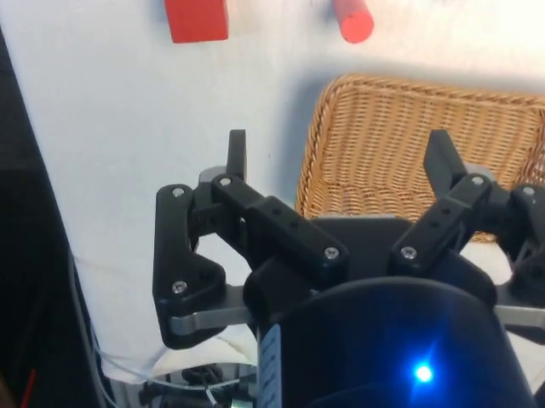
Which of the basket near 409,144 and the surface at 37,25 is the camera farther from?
The more distant is the basket near 409,144.

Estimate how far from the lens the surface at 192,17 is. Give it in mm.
The camera is 437 mm from the surface at 192,17.

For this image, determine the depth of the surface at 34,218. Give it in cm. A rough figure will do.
Estimated at 135 cm.

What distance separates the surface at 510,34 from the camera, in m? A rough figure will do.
About 0.51 m.

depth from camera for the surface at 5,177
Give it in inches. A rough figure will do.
51 in from the camera.

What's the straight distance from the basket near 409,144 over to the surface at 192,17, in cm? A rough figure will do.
It's about 28 cm.

